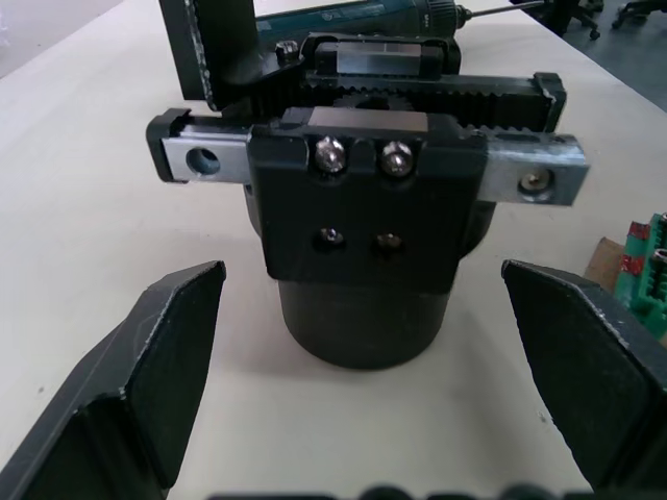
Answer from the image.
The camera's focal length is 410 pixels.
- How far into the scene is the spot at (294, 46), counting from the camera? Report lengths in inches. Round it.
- Looks like 3 inches.
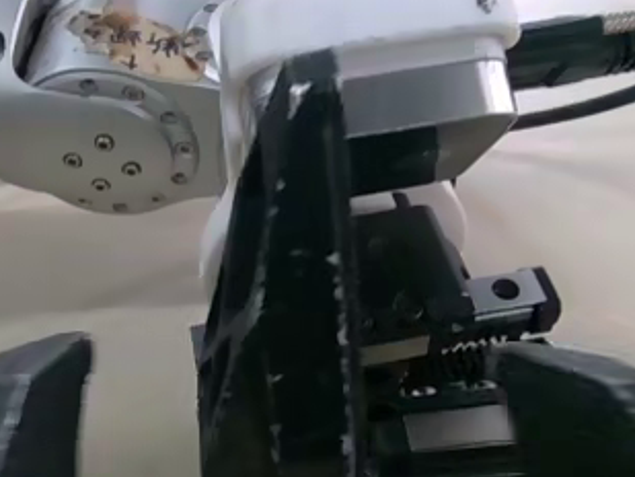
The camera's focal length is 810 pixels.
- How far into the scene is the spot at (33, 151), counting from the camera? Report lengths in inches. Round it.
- Looks like 9 inches.
